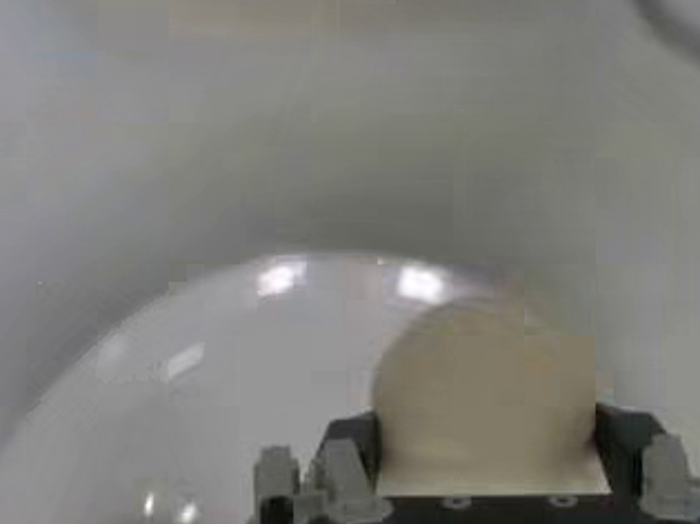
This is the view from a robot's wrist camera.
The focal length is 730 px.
[request] Guess how far pixel (x=203, y=180) is from the lens. (in centimetres) Answer in a sentence.
[reply] I'd say 37.0 centimeters.
[request] What is the distance between the camera and pixel (x=332, y=287)? (in centimetres) Answer in a sentence.
[reply] That's 35.2 centimeters.
[request] Say the depth of pixel (x=685, y=274). (in centimetres) Answer in a sentence.
[reply] The camera is 38.3 centimeters from pixel (x=685, y=274).
[request] How far is it from pixel (x=332, y=287) over to pixel (x=203, y=180)? (in centimetres) Tell me briefly.
[reply] Somewhere around 8.3 centimeters.
[request] Find the distance between pixel (x=21, y=200) and the camera. (in centimetres) Answer in a sentence.
[reply] Its depth is about 36.5 centimeters.
